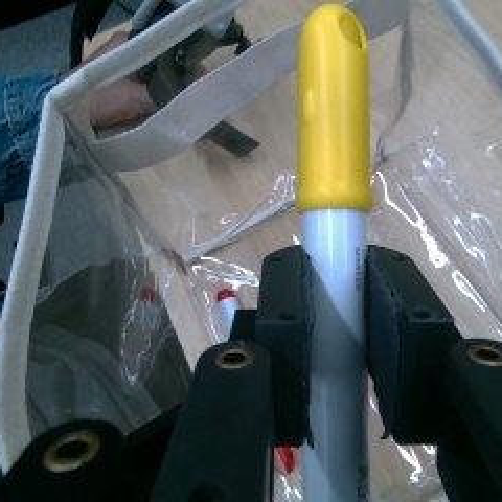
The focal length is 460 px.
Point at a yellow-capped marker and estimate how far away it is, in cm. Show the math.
Location: (331, 51)
Edges: (300, 108), (367, 108)
Apparent size = 367 − 300 = 67 px
True size ≈ 1.8 cm
Distance from the camera = focal length × true size / apparent size = 460 × 1.8 / 67 = 12.4 cm
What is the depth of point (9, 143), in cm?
38.3
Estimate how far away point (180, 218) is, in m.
0.385
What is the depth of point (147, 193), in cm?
39.9
